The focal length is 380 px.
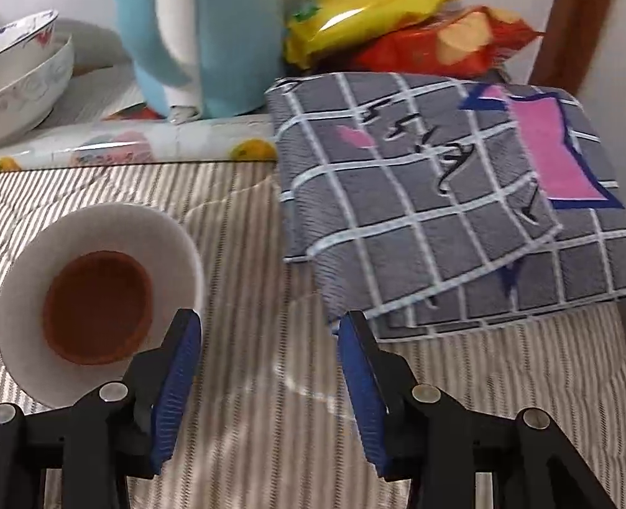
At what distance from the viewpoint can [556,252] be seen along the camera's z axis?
0.228 m

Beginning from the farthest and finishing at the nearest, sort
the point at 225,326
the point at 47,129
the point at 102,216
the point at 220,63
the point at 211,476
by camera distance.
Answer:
the point at 47,129
the point at 220,63
the point at 225,326
the point at 102,216
the point at 211,476

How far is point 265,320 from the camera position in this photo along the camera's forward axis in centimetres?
22.8

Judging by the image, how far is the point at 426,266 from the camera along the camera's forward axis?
208 millimetres

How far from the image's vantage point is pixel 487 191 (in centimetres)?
23.9

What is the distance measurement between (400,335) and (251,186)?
0.154 m

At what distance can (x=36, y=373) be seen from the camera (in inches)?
5.84

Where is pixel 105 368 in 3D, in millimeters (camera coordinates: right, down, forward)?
(-105, 61, 172)

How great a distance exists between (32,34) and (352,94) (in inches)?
11.88

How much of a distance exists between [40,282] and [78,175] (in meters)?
0.144

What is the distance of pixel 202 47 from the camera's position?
249 millimetres

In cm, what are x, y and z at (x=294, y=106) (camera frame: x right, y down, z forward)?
(-1.0, -9.6, 23.5)

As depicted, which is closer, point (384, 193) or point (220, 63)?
point (384, 193)

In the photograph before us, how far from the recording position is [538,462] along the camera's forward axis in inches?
2.33

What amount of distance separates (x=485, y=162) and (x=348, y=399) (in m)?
0.177

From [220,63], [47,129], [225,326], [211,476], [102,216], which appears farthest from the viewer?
[47,129]

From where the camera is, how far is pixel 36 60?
26.8 cm

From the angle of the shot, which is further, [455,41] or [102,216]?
[455,41]

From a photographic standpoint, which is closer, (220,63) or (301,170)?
(301,170)

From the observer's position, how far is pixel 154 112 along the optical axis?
0.325 m

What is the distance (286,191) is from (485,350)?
0.539ft

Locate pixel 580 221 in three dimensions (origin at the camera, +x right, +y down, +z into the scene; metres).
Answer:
(0.194, -0.018, 0.226)

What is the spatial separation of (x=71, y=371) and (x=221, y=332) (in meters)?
0.092
